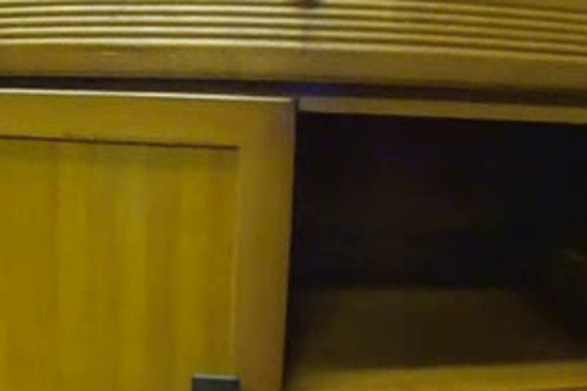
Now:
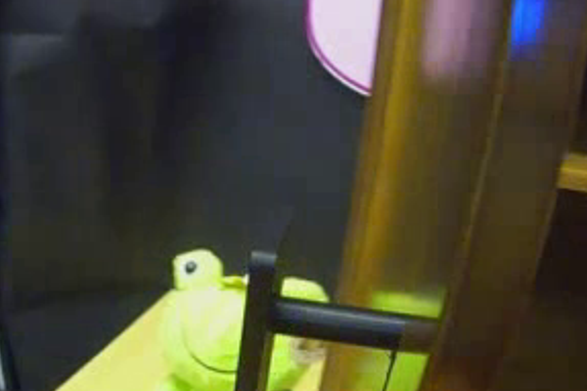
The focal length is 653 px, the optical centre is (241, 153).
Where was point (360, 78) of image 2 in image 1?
hidden
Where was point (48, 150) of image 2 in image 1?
out of view
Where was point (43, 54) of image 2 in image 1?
out of view
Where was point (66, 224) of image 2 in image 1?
out of view
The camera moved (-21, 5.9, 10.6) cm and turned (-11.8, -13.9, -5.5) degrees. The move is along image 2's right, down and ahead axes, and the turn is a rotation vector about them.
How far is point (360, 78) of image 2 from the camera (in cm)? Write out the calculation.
Match in image 1: hidden, so can't triangulate
Estimated depth ≈ 68.0 cm
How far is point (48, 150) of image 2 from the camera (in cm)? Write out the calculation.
Match in image 1: out of view, so can't triangulate
Estimated depth ≈ 67.1 cm
